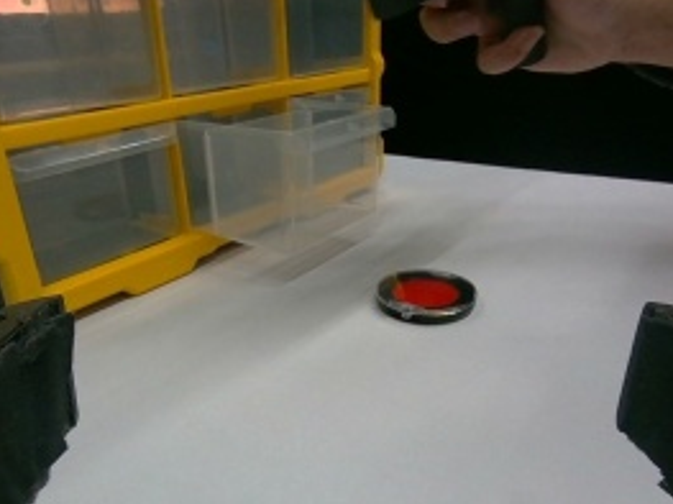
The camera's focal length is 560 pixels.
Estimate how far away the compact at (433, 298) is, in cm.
33.5
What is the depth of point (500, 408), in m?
0.25
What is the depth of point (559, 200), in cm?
52.4
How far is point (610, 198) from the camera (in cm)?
52.1
